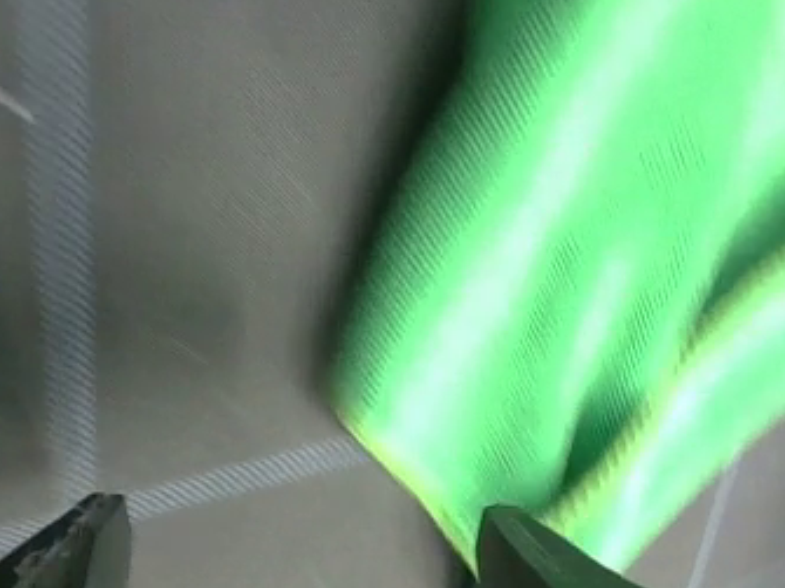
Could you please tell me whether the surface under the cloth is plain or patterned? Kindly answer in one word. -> Patterned
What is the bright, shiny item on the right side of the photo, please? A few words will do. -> A green piece of fabric
I need to know whether the green towel seen at (x=699, y=174) is less than 6 centimetres from the hand's fingertips. -> no
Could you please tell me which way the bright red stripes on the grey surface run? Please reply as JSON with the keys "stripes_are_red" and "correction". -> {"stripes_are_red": false, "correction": "The stripes on the grey surface are pale grey, not bright red; one runs roughly up and down on the left, and another runs across near the bottom."}
